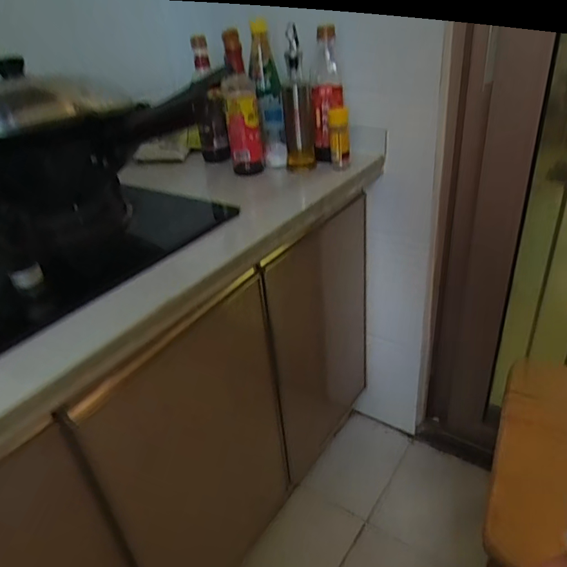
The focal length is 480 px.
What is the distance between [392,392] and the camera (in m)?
1.307

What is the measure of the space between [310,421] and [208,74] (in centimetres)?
90.2

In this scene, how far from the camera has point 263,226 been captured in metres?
1.005

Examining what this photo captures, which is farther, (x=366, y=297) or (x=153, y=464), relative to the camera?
(x=366, y=297)

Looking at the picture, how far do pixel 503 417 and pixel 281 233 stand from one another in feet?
1.577

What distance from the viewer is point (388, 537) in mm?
1082

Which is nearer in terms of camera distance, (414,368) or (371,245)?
(371,245)

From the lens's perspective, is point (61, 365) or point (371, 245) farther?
point (371, 245)

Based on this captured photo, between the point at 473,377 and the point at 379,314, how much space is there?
1.261 feet

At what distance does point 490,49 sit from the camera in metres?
0.695

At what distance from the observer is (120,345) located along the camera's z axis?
21.00 inches

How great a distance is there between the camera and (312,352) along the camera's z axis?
123.8 centimetres

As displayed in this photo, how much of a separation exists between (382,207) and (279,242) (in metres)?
0.349

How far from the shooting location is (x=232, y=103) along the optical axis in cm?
85.6

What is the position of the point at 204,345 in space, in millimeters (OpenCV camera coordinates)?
(-138, 109, 841)

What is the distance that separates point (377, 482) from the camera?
3.835 feet

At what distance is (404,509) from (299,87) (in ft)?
3.106

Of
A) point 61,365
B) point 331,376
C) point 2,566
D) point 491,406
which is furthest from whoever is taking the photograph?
point 331,376

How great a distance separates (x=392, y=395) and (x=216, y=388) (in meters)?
0.603

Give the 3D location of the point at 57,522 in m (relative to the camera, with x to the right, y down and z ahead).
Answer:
(-0.427, 0.451, 0.905)

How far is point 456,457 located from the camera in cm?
120.7

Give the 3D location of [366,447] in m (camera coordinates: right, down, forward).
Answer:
(0.217, 0.430, 1.255)

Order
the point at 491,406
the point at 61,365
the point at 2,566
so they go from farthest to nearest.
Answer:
the point at 491,406 > the point at 2,566 > the point at 61,365
